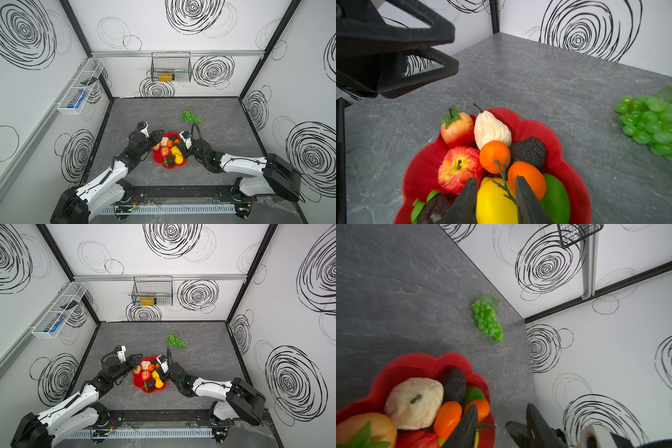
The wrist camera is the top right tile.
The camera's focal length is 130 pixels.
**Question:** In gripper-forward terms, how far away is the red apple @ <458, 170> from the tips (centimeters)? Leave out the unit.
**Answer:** 6.0

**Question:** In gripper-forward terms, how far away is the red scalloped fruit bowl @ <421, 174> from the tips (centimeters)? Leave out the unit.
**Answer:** 7.9

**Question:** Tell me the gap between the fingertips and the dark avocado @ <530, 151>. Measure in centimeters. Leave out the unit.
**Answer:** 10.9

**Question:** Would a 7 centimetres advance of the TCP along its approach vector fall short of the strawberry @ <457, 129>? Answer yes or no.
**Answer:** yes

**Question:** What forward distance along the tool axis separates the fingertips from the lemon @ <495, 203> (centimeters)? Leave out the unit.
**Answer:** 2.5

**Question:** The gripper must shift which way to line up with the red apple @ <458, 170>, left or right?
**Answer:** left

